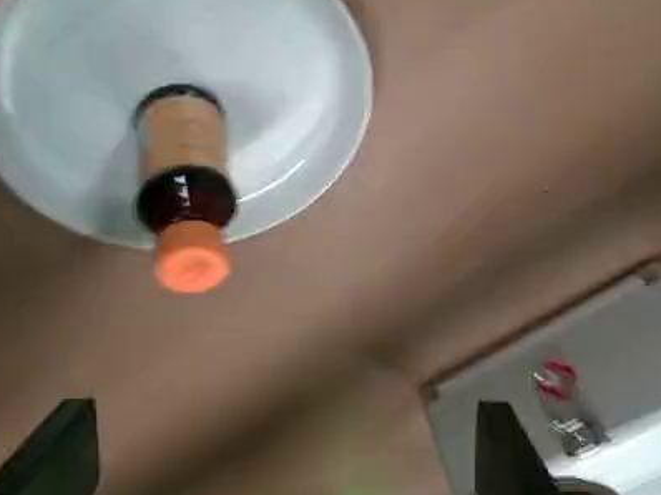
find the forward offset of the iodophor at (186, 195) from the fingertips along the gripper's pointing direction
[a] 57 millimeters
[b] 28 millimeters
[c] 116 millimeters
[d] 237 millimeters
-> [c]
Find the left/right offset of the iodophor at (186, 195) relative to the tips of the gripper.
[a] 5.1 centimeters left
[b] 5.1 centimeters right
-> [a]
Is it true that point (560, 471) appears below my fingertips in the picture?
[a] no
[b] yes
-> [b]
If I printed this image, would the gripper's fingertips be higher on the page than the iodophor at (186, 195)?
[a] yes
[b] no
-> [b]
